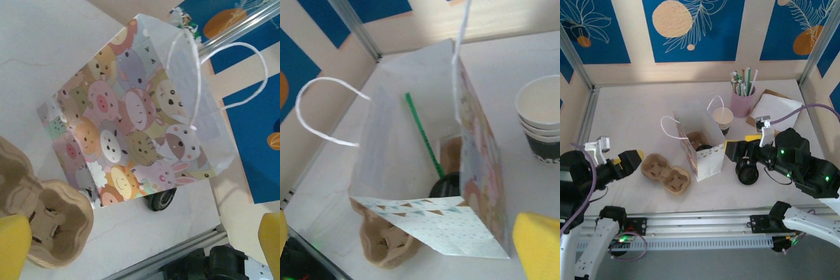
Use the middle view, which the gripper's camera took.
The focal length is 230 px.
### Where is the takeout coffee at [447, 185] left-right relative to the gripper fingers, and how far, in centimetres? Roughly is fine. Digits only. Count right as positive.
+7

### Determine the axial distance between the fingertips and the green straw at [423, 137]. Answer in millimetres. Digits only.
294

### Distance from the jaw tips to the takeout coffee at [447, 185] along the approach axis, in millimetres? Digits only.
206

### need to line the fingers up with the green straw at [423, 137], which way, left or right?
right

